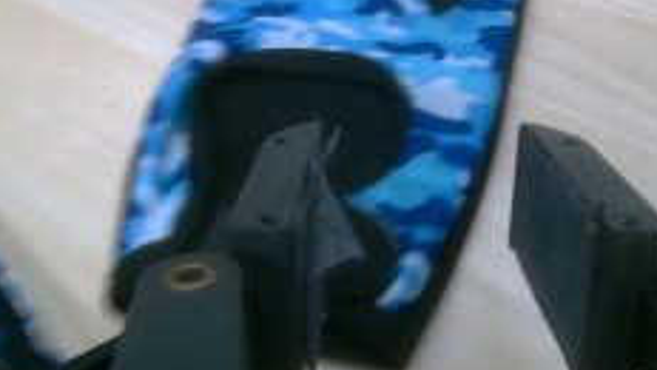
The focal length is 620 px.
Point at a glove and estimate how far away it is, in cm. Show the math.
Location: (354, 38)
Edges: (160, 89), (485, 176)
Size in pixels = √((485 - 160)² + (176 - 89)²) = 336 px
Actual size ≈ 8.1 cm
Depth = focal length · actual size / size in pixels = 620 · 8.1 / 336 = 14.9 cm
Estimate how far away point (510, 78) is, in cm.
15.7
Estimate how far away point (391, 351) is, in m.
0.127
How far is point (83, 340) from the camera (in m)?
0.144
